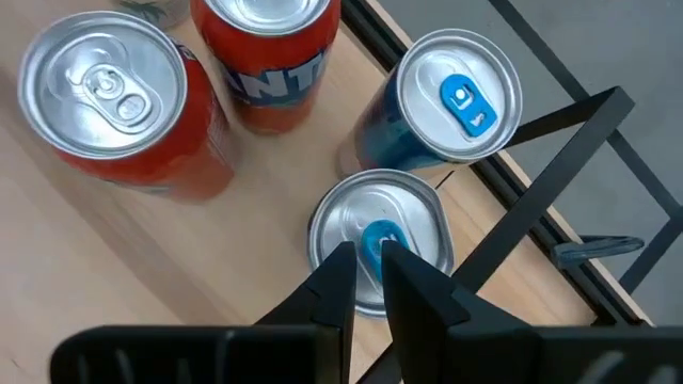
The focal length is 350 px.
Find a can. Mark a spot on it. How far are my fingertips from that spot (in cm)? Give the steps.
Where the fingertips would meet: pixel (374, 253), depth ≈ 10.9 cm
Can: pixel (126, 115), depth ≈ 12.2 cm
Forward = object depth - fingertip depth = 12.2 - 10.9 = 1.3 cm
Right of the fingertips ≈ -8.7 cm
Down from the fingertips ≈ -4.7 cm
Distance = √(forward² + right² + down²) = √(1.3² + (-8.7)² + (-4.7)²) = 10.0 cm
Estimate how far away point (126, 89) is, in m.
0.12
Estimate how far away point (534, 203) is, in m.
0.14
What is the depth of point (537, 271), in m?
0.33
